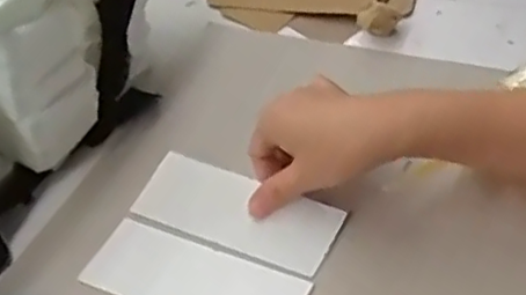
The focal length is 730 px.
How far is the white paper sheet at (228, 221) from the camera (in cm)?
49.7
